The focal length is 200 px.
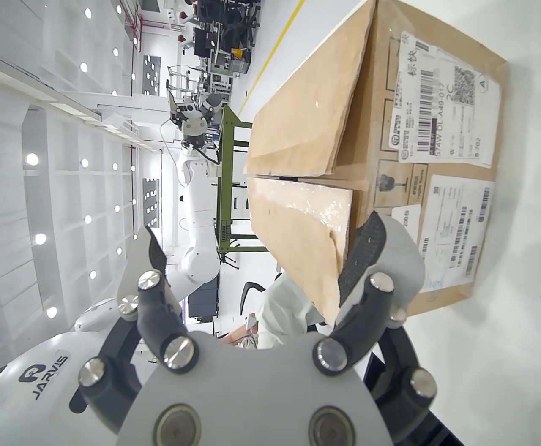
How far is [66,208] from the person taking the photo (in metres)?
4.440

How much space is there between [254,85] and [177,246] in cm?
572.9

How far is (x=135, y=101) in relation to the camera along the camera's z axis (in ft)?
16.813

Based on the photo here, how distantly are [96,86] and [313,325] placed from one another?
6.959m

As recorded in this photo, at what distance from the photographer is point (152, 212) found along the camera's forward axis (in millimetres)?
6849

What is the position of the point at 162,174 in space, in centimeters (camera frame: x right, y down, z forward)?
(-347.1, -139.7, 670.3)

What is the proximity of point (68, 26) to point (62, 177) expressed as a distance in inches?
123.86

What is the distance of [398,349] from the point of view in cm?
7.1

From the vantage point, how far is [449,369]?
0.681ft

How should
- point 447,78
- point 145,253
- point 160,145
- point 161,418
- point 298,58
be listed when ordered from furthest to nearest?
point 160,145 → point 298,58 → point 447,78 → point 145,253 → point 161,418

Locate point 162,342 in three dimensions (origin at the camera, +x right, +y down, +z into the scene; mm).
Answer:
(-32, 40, 61)

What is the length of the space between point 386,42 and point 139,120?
267.66 inches

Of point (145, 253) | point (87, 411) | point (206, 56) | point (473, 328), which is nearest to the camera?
point (145, 253)

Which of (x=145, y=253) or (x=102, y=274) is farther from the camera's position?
(x=102, y=274)

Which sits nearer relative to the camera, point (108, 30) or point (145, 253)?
point (145, 253)

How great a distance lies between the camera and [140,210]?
686.3 centimetres

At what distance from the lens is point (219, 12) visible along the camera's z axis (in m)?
3.032

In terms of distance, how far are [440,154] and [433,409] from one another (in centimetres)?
31.0

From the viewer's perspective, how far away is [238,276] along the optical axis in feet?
13.555

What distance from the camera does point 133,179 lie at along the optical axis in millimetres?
6831

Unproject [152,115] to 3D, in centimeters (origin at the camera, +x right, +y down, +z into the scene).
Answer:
(-308.9, -273.9, 536.5)

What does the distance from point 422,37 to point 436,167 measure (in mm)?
91
